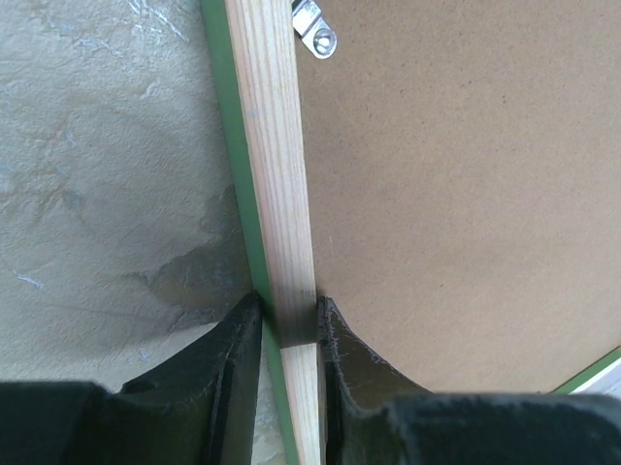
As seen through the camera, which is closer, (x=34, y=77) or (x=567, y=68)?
(x=34, y=77)

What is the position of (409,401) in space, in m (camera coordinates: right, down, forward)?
(0.008, 0.014, 0.035)

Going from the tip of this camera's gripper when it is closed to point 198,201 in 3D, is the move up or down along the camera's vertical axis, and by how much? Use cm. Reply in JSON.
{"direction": "up", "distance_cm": 3.5}

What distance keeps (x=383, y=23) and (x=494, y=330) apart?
183 mm

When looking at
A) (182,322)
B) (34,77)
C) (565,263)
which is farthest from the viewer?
(565,263)

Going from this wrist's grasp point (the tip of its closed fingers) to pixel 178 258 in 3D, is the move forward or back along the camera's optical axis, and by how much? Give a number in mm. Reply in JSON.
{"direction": "back", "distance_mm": 21}

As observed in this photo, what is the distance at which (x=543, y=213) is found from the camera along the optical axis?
0.196 m

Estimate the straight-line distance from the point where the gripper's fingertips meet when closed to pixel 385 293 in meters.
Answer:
0.042

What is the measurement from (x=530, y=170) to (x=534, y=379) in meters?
0.195

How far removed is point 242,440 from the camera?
106mm

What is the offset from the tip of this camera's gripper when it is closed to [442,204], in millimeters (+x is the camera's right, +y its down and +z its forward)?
(58, -36, 10)

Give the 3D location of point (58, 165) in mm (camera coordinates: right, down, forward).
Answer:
(-61, -16, 100)

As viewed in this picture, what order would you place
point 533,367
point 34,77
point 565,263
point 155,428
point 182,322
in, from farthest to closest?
point 533,367
point 565,263
point 182,322
point 34,77
point 155,428

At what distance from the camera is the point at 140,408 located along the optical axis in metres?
0.041

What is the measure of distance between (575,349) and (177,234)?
0.318 m

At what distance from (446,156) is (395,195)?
0.024 meters

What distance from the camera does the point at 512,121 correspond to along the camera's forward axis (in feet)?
0.506

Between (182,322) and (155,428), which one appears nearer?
(155,428)

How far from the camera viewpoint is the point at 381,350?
0.610 ft

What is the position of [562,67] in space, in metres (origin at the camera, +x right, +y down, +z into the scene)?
(0.093, -0.061, 0.153)

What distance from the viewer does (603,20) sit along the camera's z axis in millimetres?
151

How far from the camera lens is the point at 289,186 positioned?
0.114 metres

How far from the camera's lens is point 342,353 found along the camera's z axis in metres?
0.092

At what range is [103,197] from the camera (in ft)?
0.355

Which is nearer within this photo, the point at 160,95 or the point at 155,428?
the point at 155,428

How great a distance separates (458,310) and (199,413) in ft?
0.539

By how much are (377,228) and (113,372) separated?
0.101 metres
